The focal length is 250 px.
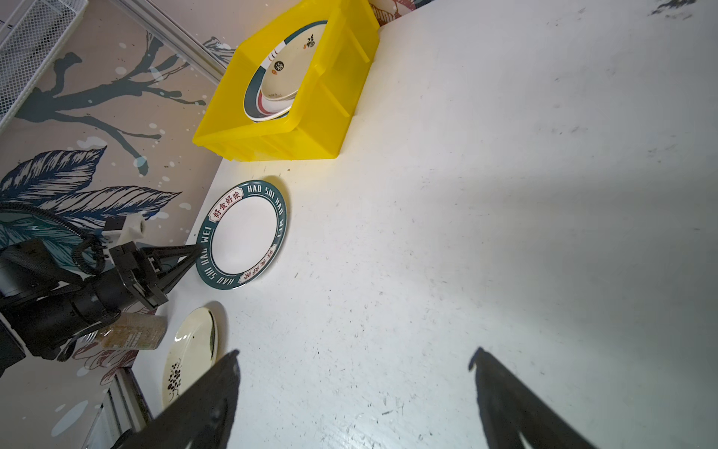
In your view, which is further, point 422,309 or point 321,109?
point 321,109

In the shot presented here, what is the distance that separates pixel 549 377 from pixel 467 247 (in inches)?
3.98

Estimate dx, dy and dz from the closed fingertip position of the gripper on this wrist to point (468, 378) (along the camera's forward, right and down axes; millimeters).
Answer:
(100, 86, 63)

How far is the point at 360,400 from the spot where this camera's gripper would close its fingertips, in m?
0.18

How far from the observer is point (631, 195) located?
0.577 ft

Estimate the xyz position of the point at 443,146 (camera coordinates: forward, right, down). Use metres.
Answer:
(0.280, 0.095, -0.077)

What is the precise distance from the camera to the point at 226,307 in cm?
41.9

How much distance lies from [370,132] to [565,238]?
0.836 ft

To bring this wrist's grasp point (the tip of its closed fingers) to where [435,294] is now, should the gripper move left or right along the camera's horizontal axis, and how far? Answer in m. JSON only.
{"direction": "right", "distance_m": 0.072}

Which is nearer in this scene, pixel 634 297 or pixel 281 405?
pixel 634 297

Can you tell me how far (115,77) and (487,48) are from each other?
0.74 m

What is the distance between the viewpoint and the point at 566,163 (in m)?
0.20

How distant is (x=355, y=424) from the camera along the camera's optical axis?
0.23 meters

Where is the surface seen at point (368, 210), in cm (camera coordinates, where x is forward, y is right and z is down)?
(31.1, 1.2, -1.2)

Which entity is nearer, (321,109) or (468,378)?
(468,378)

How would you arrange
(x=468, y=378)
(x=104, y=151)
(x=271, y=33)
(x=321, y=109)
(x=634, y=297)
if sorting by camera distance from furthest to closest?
(x=104, y=151) → (x=271, y=33) → (x=321, y=109) → (x=468, y=378) → (x=634, y=297)

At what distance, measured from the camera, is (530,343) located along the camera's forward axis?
0.591 ft

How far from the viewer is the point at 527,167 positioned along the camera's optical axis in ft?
0.73

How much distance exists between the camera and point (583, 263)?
178 mm

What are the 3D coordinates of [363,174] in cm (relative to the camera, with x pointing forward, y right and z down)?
(33.8, 0.7, -5.9)

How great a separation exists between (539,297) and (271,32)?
23.22 inches

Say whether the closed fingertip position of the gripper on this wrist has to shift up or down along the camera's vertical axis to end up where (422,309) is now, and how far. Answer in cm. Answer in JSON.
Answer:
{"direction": "down", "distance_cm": 2.6}

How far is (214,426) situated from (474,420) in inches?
7.19

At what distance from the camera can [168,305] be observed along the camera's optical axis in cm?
55.2

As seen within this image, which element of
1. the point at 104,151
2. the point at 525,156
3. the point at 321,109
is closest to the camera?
the point at 525,156

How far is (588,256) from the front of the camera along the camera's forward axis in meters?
0.18

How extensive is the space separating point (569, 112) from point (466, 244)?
13.7 cm
